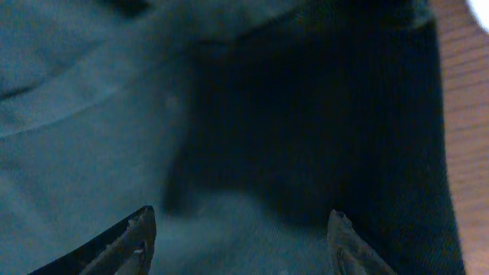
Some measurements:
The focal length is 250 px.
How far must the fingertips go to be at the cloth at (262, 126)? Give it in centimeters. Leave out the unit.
4.0
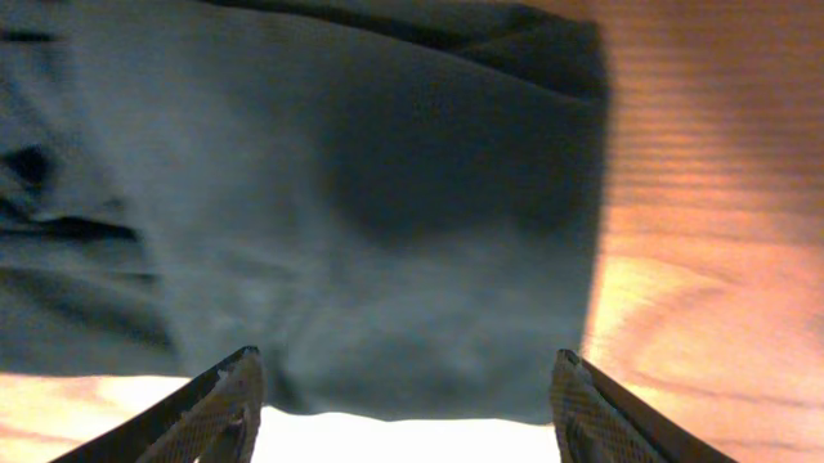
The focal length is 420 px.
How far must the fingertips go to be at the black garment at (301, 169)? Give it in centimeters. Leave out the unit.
8.9
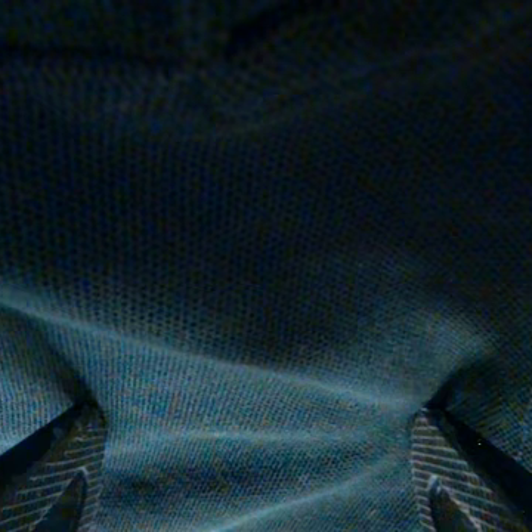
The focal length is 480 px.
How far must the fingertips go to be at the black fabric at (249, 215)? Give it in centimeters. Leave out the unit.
4.9
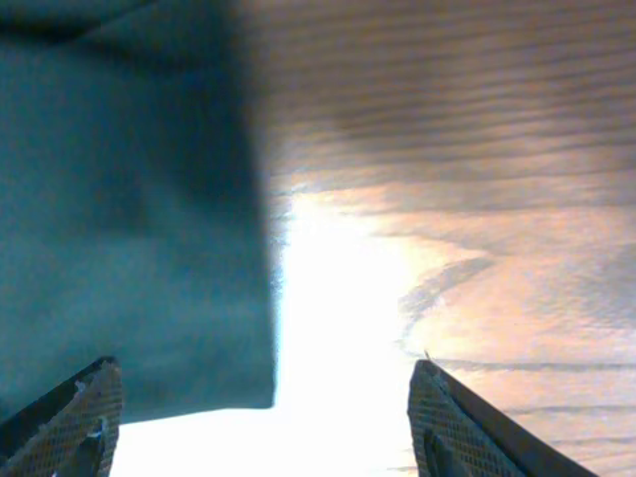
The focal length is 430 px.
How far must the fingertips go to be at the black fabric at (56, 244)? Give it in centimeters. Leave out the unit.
11.3
